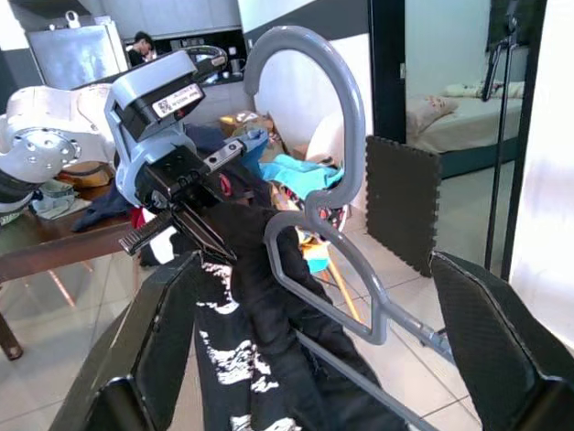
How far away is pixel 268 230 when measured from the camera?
287 mm

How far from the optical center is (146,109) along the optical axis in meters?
0.21

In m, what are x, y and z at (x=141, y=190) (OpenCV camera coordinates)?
(-0.105, -0.018, 0.269)

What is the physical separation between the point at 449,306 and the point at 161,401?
7.4 cm

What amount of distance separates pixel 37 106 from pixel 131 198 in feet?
0.35

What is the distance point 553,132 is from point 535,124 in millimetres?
44

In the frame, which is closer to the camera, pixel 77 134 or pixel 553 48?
pixel 77 134

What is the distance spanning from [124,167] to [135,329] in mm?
212

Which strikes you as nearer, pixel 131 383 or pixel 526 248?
pixel 131 383

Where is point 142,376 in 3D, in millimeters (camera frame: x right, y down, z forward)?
(-26, 29, 68)

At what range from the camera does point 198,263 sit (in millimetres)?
107

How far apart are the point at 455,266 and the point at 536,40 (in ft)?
3.50

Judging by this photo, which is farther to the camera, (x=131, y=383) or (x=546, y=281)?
(x=546, y=281)

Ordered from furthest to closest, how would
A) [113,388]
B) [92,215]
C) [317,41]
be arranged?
[92,215], [317,41], [113,388]

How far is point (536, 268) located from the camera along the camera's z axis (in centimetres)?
99.6

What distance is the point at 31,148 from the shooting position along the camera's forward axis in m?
0.29

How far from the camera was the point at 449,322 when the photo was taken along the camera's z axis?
98 mm

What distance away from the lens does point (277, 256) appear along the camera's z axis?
30.9cm

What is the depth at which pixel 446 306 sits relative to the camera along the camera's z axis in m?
0.10

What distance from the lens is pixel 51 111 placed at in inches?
11.55

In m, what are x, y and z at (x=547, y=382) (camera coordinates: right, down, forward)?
(0.045, 0.029, 0.065)

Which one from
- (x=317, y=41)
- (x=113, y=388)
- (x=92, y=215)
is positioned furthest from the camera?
(x=92, y=215)

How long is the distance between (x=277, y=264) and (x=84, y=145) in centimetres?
18.7
